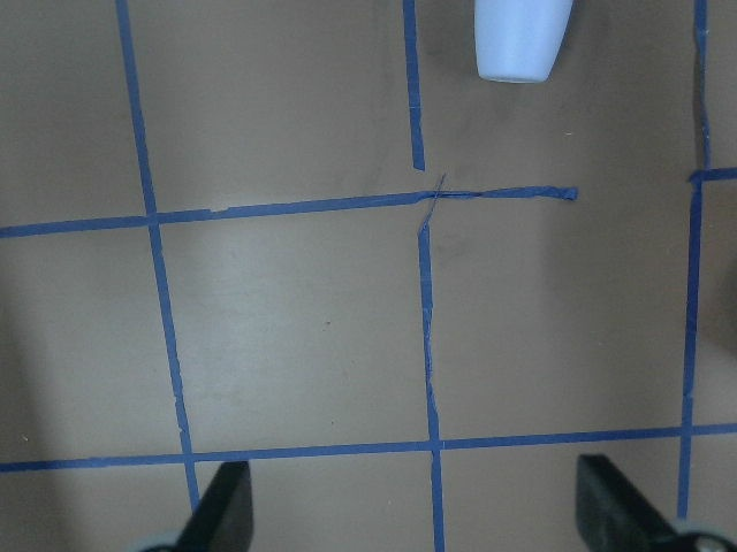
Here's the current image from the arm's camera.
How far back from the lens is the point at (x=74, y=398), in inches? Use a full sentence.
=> The depth of the point at (x=74, y=398) is 20.6in.
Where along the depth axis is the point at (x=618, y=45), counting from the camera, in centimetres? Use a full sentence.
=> The point at (x=618, y=45) has a depth from the camera of 44.1cm.
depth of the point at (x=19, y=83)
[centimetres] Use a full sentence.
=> From the lens, the point at (x=19, y=83) is about 46.6cm away.
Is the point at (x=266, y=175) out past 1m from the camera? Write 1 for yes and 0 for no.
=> 0
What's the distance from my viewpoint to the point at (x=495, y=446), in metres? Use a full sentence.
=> The range from the camera to the point at (x=495, y=446) is 0.514m.
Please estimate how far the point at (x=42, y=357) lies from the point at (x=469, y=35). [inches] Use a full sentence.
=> The 3D distance between the point at (x=42, y=357) and the point at (x=469, y=35) comes to 19.4in.
